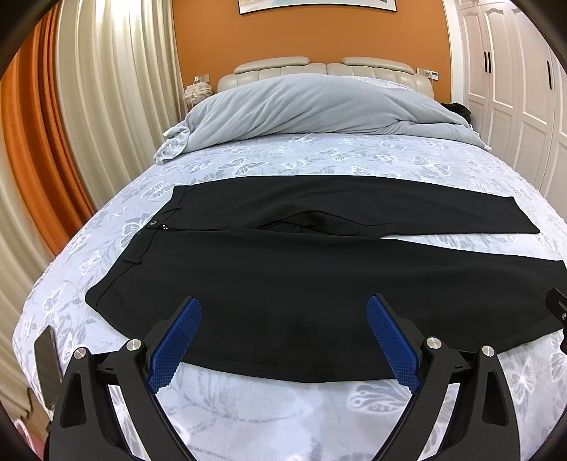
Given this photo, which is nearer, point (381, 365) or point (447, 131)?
point (381, 365)

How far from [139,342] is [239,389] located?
0.154 m

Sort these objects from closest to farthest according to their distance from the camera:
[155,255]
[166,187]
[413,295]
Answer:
[413,295] < [155,255] < [166,187]

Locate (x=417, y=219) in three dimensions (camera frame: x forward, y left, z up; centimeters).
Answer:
(32.4, -22.6, 3.2)

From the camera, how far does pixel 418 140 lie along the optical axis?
0.766 m

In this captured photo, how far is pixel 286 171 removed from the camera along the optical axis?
0.555 metres

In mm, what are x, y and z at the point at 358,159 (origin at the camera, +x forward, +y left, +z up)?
(586, -215, 232)

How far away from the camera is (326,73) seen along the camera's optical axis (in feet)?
4.560

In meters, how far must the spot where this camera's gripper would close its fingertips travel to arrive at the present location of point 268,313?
0.106

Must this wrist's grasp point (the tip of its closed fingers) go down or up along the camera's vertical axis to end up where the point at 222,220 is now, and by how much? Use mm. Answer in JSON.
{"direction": "up", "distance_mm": 66}

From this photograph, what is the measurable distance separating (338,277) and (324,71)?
1835 millimetres

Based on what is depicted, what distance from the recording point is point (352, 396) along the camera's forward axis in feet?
0.519

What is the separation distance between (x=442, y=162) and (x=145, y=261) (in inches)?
33.60

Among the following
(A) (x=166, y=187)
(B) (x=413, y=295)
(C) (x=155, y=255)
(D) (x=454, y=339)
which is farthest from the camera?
(A) (x=166, y=187)

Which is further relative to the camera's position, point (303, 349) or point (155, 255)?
point (155, 255)

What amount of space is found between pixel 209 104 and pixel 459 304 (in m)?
1.093

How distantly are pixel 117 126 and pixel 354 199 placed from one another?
1720mm

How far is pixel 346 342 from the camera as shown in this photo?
0.190 metres

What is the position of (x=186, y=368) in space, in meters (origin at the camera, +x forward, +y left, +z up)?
(0.192, 0.107, -0.142)

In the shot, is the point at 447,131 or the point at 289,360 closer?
the point at 289,360

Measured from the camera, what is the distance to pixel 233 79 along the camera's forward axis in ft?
4.985

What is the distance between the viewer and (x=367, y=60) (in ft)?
4.201

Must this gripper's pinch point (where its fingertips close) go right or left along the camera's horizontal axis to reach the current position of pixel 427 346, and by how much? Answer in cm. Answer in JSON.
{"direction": "right", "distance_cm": 5.6}

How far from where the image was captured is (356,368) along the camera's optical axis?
17.0cm

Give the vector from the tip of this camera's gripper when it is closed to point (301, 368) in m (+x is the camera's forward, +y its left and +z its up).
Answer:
(0.048, -0.016, -0.086)

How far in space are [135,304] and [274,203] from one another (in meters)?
0.288

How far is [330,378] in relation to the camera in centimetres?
16.8
